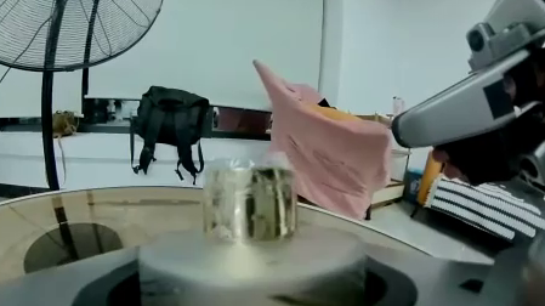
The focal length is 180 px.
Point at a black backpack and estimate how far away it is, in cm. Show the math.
Location: (169, 120)
Opposite edges: (129, 125), (200, 139)
Size in the image = √((200 - 129)² + (139 - 125)²) = 72 px
Physical size ≈ 40.4 cm
Depth = focal length · physical size / size in the image = 180 · 40.4 / 72 = 101.0 cm
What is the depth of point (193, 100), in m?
1.006
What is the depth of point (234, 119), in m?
1.421
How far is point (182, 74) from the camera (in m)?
1.128
